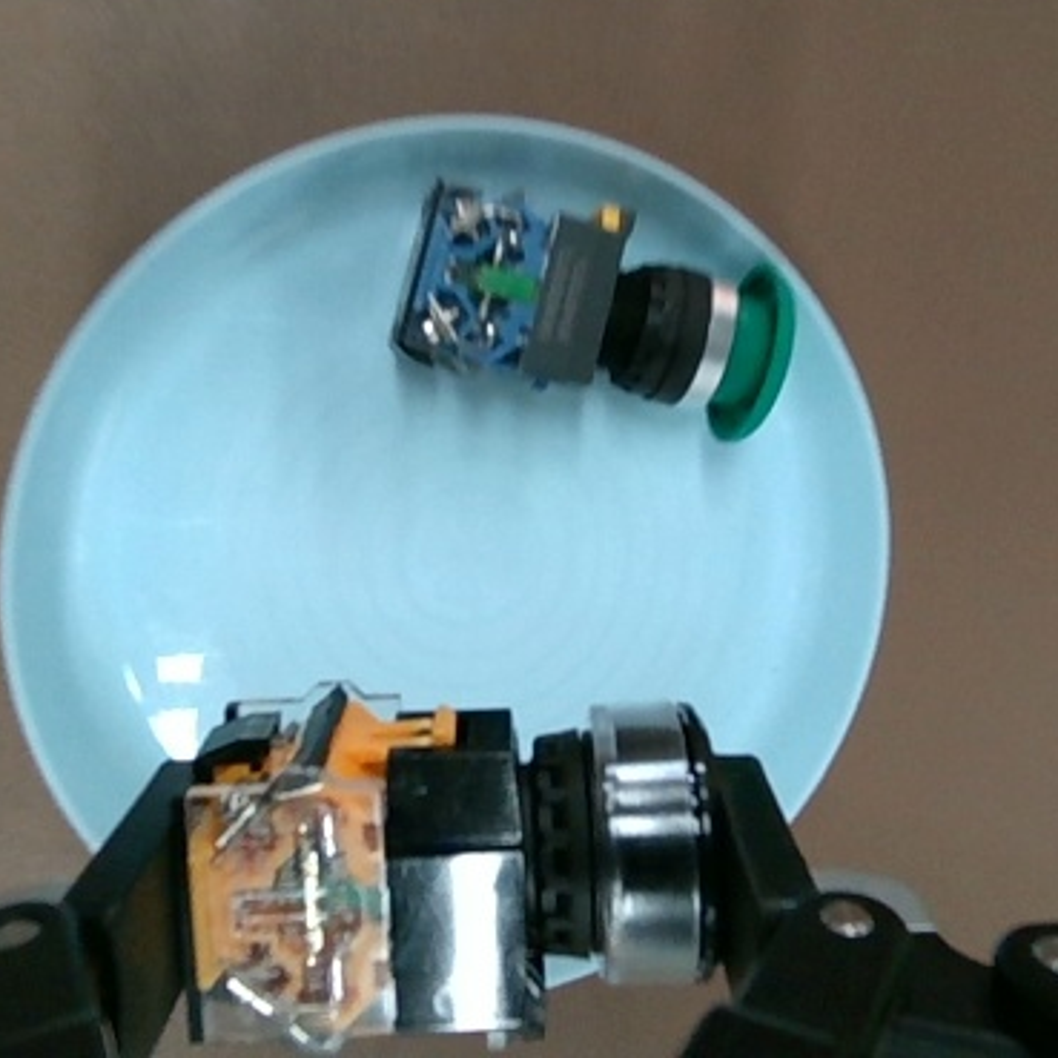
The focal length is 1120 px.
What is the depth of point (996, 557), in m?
0.275
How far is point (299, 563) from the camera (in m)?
0.235
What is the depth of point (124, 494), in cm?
22.4
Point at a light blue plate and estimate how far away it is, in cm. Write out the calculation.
Location: (259, 506)
Opposite edges: (9, 492), (877, 453)
Size in the image = sqrt((877 - 9)^2 + (492 - 453)^2) = 869 px
Actual size ≈ 17.7 cm
Distance from the camera = focal length * actual size / size in the image = 1120 * 17.7 / 869 = 22.8 cm
